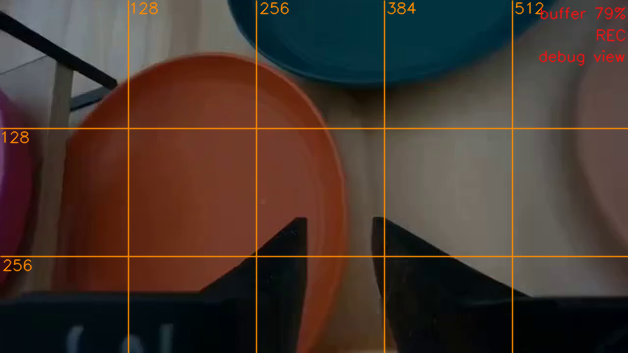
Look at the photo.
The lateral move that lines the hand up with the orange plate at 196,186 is 87 mm left.
